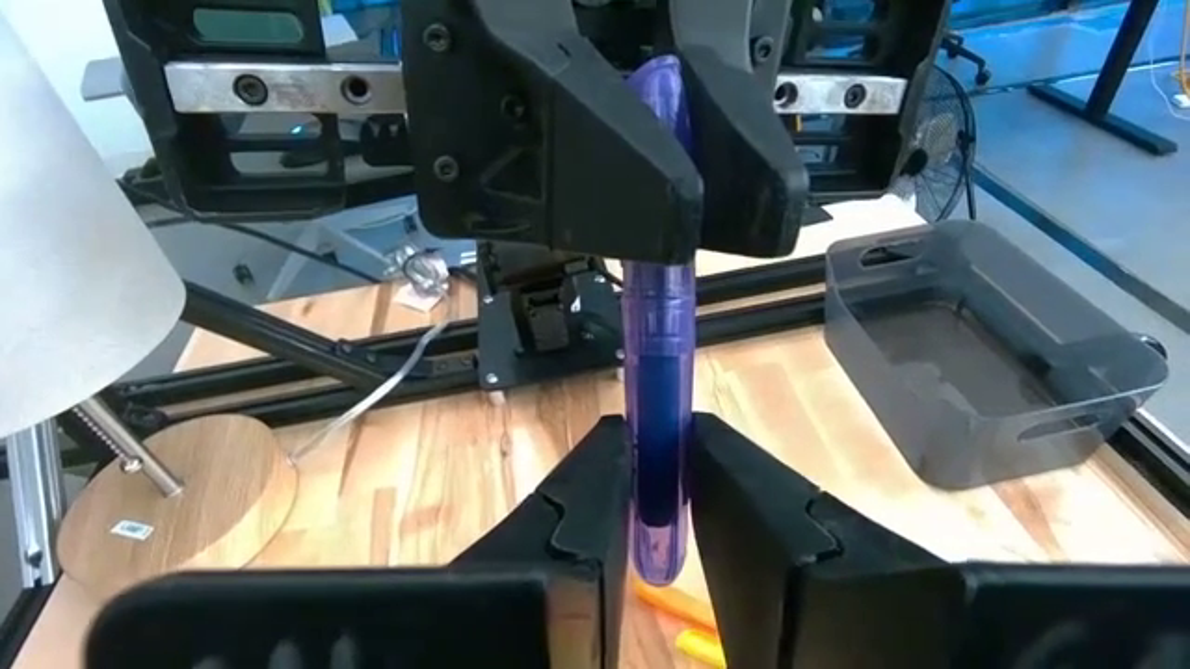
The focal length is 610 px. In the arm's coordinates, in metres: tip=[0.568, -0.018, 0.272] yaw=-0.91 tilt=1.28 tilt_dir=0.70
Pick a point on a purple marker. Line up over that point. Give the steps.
Purple marker: at (655, 318)
Going straight down, the gripper lands at: (664, 437)
Offset right in the image ≈ 0.001 m
Offset up in the image ≈ -0.001 m
Image right, in the arm's axes = (cos(yaw), sin(yaw)) = (cos(-0.91), sin(-0.91)) = (0.614, -0.790)
Image up, in the arm's axes = (-sin(yaw), cos(yaw)) = (0.790, 0.614)
Move = offset right × image right + offset up × image up = 0.001 × (0.614, -0.790) + (-0.001) × (0.790, 0.614) = (0.000, -0.001) m
Goal = tip + move = (0.568, -0.018) + (0.000, -0.001) = (0.568, -0.019) m
Distance to move = √(0.000² + (-0.001)²) = 0.001 m
Lined up before the move (within 0.02 m)? 0.001 < 0.02, so yes
